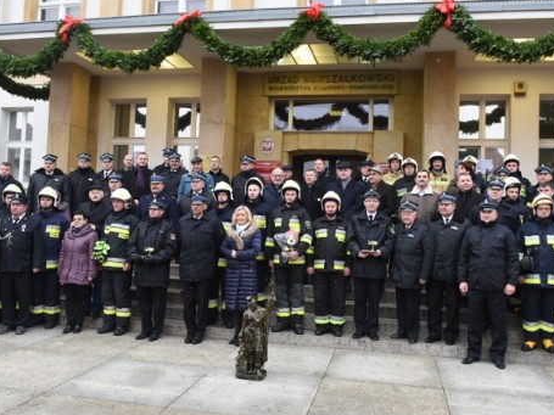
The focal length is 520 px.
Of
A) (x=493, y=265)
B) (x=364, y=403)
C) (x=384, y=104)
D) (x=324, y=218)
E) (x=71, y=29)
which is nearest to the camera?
(x=364, y=403)

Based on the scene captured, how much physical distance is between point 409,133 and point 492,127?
1.97 metres

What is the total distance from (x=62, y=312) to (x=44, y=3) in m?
11.1

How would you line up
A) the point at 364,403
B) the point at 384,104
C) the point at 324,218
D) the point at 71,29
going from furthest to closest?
1. the point at 384,104
2. the point at 71,29
3. the point at 324,218
4. the point at 364,403

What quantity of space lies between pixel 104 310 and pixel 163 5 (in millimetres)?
9797

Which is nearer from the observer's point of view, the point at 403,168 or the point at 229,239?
the point at 229,239

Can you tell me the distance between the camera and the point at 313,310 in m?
7.67

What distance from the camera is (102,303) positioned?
25.2 ft

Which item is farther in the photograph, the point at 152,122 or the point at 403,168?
the point at 152,122

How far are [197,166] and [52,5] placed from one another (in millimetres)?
9691

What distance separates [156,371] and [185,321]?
4.56 feet

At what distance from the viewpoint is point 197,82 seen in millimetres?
13024

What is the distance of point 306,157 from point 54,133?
6162 millimetres

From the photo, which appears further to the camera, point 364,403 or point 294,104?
point 294,104

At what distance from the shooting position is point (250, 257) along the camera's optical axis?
6.74 metres

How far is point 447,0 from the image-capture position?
871 centimetres

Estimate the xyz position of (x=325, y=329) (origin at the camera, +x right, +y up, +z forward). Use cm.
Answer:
(67, -167, 714)

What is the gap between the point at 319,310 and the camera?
7.11 meters

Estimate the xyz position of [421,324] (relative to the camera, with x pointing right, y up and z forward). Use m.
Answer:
(2.03, -1.64, 7.25)

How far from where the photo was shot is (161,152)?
13413 mm

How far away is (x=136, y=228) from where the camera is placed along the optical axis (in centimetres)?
724

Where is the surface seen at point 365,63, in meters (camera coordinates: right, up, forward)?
(2.03, 3.29, 11.74)

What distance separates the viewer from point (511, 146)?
11552mm
